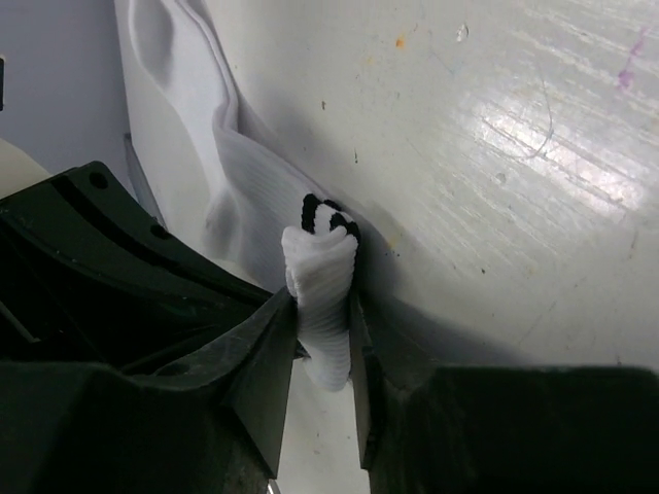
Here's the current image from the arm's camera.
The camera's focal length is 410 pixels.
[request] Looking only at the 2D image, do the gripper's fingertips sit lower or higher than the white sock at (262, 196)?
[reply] lower
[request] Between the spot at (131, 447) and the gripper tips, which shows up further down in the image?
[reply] the spot at (131, 447)
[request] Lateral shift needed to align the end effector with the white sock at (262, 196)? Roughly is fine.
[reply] 3 centimetres to the left
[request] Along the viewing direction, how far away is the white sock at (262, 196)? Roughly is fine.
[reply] 19 centimetres
